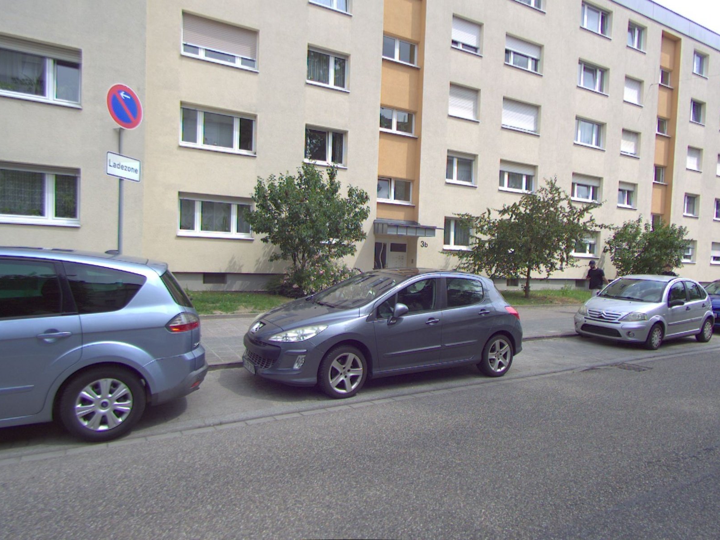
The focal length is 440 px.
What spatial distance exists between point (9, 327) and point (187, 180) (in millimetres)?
11589

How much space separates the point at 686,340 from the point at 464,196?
1087 centimetres

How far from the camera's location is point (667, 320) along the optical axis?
9841 millimetres

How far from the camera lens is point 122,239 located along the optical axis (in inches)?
443

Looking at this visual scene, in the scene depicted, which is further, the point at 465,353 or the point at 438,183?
the point at 438,183

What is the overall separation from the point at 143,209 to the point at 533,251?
13.5 metres

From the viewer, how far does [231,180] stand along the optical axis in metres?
14.9

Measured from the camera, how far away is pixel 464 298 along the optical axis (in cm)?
636

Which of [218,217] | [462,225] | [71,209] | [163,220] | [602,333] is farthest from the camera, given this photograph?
[462,225]

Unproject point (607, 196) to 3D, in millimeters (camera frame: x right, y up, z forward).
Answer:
(13463, 3820, 24342)

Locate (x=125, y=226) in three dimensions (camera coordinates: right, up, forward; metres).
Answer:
(-5.99, 1.07, 11.26)

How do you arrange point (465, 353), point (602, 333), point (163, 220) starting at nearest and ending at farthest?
point (465, 353), point (602, 333), point (163, 220)

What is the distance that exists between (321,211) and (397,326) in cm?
866

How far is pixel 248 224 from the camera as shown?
15464 millimetres

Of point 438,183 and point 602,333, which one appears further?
point 438,183

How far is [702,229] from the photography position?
95.4ft

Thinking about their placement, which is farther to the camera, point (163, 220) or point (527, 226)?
point (527, 226)

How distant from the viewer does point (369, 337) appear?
5376 mm

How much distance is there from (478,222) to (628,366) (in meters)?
11.3

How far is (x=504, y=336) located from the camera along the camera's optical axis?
6.79m

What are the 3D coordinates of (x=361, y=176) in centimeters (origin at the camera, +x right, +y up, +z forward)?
(5, 348, 1722)

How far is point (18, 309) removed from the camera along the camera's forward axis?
11.6 ft

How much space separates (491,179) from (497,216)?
1651 millimetres
